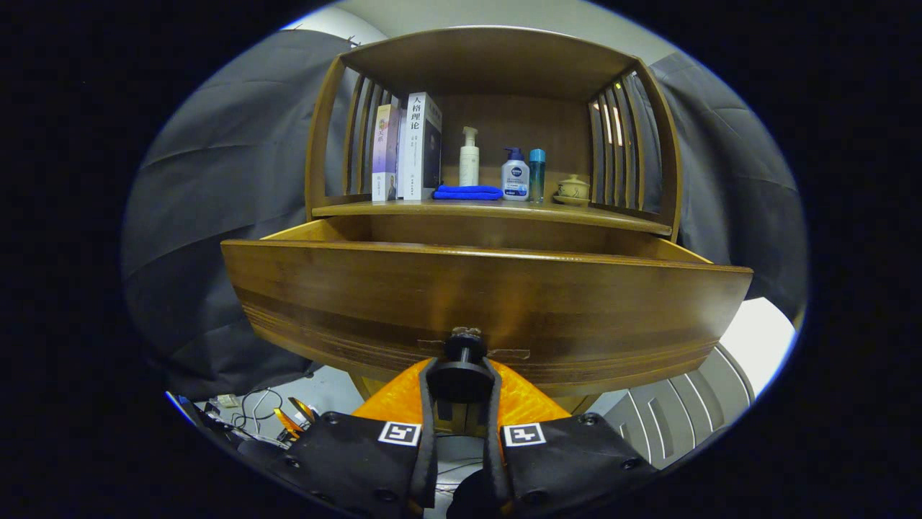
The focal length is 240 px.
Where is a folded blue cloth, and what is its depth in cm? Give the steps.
Position in the image: (467, 192)
Edge pixels: (433, 192), (503, 192)
Span in pixels = 503 - 433 = 70 px
True span ~ 13.7 cm
Distance from the camera = focal length * true span / span in pixels = 240 * 13.7 / 70 = 47.0 cm
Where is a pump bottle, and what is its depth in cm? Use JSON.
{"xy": [470, 157], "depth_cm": 46.5}
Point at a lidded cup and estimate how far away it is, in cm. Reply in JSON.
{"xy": [573, 189], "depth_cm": 46.5}
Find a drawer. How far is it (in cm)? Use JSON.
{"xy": [490, 295], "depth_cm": 12.8}
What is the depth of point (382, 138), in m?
0.366
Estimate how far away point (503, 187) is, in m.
0.486
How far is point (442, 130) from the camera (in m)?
0.532
